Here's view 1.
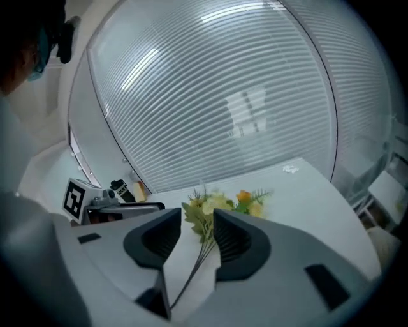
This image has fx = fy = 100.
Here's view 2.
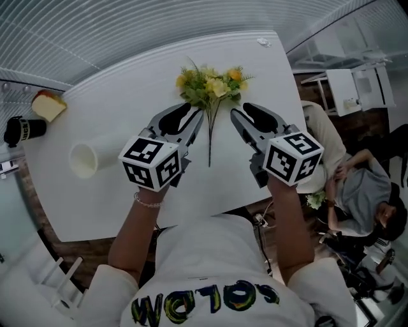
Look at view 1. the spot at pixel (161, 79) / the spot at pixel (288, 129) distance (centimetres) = 53.3
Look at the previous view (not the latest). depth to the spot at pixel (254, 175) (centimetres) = 37.7
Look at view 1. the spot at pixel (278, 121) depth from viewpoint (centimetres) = 28.7
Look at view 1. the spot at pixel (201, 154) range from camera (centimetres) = 42.8
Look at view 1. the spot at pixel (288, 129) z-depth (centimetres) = 28.7
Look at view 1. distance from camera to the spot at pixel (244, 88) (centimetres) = 26.3
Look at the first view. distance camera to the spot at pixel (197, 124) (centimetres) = 36.7
